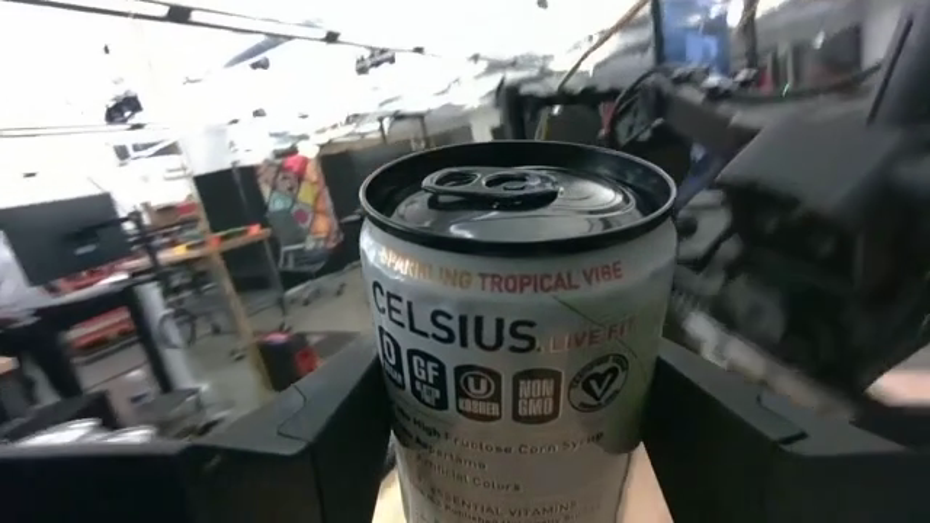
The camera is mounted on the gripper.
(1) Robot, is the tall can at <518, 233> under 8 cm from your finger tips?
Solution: Yes.
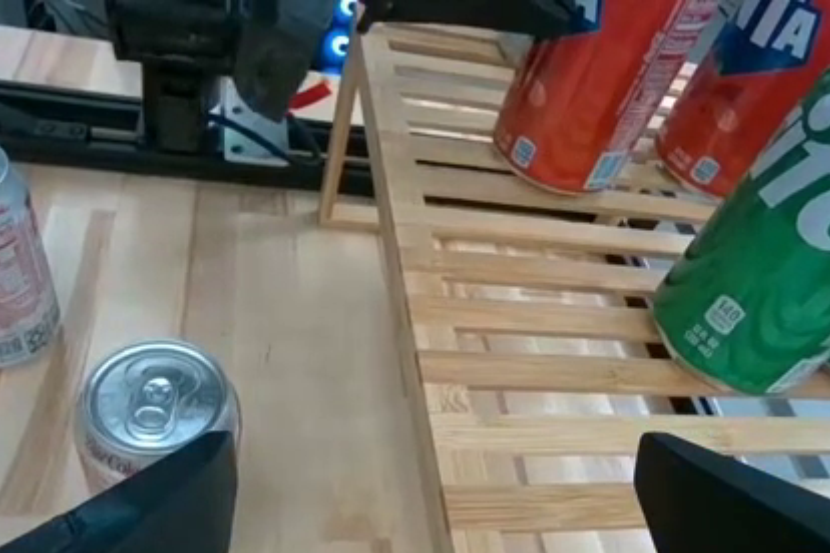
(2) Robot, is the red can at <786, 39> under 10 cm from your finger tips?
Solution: No.
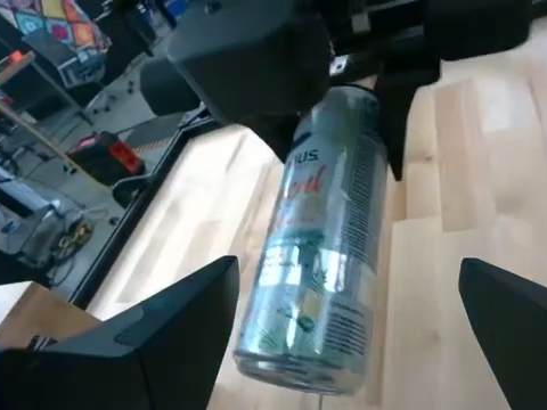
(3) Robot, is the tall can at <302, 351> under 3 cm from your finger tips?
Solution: No.
